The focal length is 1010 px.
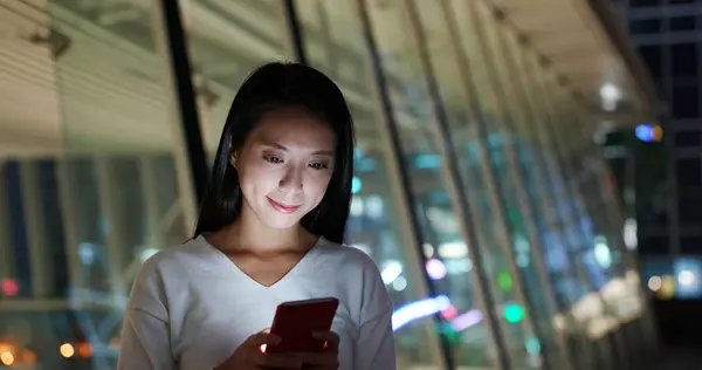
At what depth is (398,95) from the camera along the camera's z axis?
5707 mm

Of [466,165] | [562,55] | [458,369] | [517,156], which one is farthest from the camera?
[562,55]

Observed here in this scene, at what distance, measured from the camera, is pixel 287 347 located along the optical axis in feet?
5.16

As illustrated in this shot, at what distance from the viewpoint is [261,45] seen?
4289 millimetres

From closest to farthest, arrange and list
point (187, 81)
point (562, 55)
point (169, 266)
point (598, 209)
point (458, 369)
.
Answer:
point (169, 266), point (187, 81), point (458, 369), point (562, 55), point (598, 209)

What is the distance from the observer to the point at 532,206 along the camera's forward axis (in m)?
8.73

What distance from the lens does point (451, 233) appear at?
5.84 metres

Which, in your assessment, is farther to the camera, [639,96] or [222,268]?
[639,96]

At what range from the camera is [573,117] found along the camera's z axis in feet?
47.9

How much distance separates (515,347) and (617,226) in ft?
31.5

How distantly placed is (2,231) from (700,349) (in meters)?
13.4

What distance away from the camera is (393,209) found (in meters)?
4.98

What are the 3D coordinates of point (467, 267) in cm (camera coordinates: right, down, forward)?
(68, 48, 586)

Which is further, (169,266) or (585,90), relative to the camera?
(585,90)

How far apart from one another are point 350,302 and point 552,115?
10684 millimetres

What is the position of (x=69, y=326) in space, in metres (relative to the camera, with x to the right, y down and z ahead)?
(-0.90, 0.45, 3.21)

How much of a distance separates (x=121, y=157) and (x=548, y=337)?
15.1 ft

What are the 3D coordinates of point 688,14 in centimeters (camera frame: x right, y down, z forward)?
(776, -391, 2319)

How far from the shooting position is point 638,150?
2050 cm

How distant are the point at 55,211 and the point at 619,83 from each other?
1144cm

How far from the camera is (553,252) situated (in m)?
9.05

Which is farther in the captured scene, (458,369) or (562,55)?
(562,55)

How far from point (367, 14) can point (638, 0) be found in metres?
19.8
